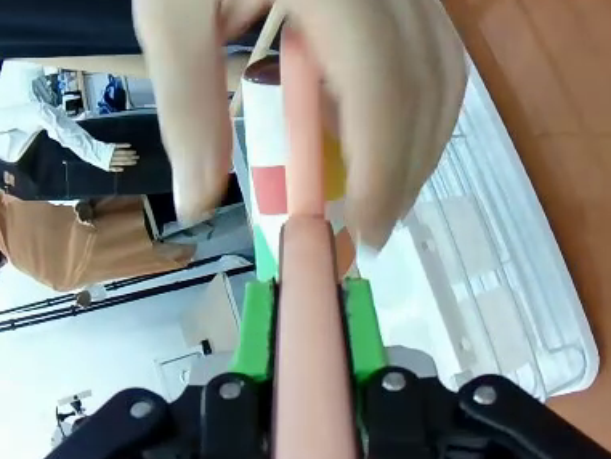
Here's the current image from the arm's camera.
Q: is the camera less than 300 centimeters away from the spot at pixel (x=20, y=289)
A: No.
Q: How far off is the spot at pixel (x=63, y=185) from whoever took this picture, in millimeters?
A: 1838 millimeters.
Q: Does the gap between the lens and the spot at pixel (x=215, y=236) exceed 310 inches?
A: No.
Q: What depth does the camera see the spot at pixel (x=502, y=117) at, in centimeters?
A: 49.2 centimeters.
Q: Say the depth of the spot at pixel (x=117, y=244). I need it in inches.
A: 90.5 inches.
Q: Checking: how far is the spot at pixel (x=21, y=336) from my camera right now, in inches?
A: 127.7 inches.
